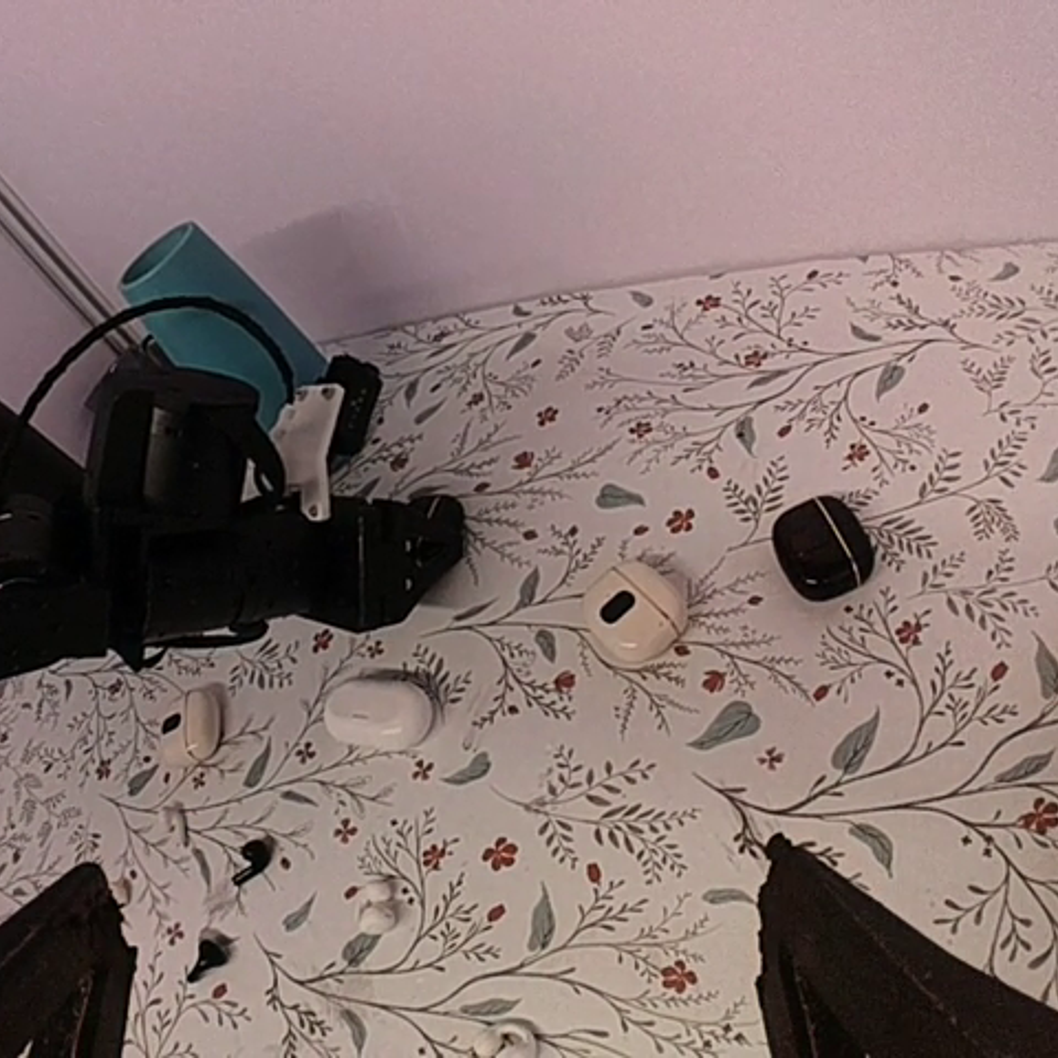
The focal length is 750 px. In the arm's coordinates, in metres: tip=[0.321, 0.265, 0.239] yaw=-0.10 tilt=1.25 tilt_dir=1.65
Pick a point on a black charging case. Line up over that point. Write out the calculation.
Black charging case: pixel (821, 541)
Where the gripper would land: (716, 1011)
Error right in the picture ≈ 0.098 m
Error up in the picture ≈ 0.189 m
Picture right, in the arm's axes = (cos(yaw), sin(yaw)) = (cos(-0.10), sin(-0.10)) = (0.995, -0.100)
Picture up, in the arm's axes = (-sin(yaw), cos(yaw)) = (0.100, 0.995)
Move = error right * picture right + error up * picture up = 0.098 * (0.995, -0.100) + 0.189 * (0.100, 0.995) = (0.116, 0.178) m
Target = tip + move = (0.321, 0.265) + (0.116, 0.178) = (0.437, 0.443) m
Length of the move = sqrt(0.116^2 + 0.178^2) = 0.212 m
Lined up to begin with (within 0.02 m)? 0.212 >= 0.02, so no
